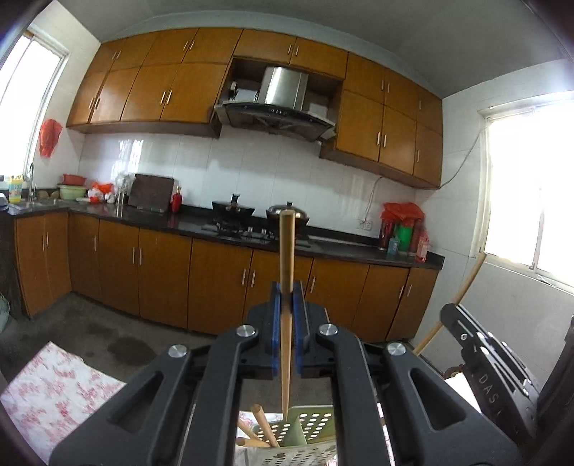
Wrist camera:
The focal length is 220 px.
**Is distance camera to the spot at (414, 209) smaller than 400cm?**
Yep.

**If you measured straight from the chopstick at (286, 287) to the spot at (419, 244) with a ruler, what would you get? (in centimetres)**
187cm.

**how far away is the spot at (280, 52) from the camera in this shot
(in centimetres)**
130cm.

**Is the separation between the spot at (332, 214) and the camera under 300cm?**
Yep.

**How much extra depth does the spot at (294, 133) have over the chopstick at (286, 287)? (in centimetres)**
156cm.

